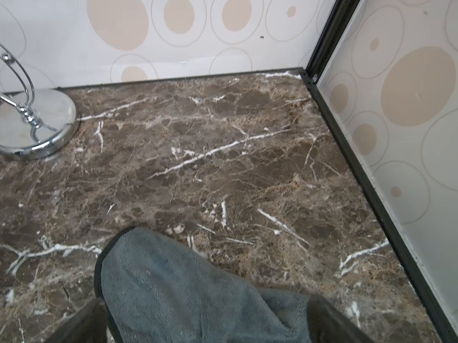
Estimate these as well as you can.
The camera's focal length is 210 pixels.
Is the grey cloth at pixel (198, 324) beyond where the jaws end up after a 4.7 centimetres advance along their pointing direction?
yes
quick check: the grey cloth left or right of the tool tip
left
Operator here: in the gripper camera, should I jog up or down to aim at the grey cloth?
down
